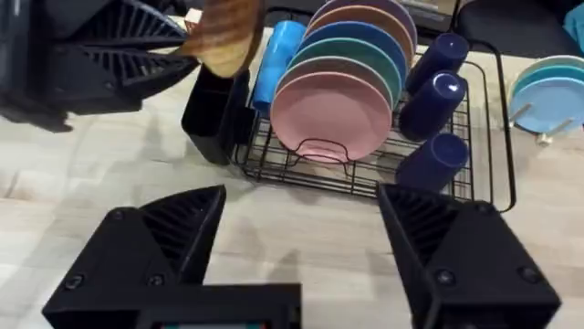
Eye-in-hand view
Prompt: Note to self: check how much farther the spot at pixel [36, 303] is from the camera than the spot at pixel [125, 65]. Measure in cm.
Response: Approx. 20.9 cm.

Prompt: How do the spot at pixel [288, 96] and the spot at pixel [145, 108] compare, which is closer to the camera?
Response: The spot at pixel [288, 96].

Prompt: From where this photo was taken, how far away is the spot at pixel [345, 131] in cm?
Response: Approx. 51.2 cm.

Prompt: Depth of the spot at pixel [301, 228] from the viewer in cm?
Response: Approx. 50.9 cm.

Prompt: Is the spot at pixel [28, 16] more distant from the camera than 10 cm? Answer yes or no.
Response: Yes.

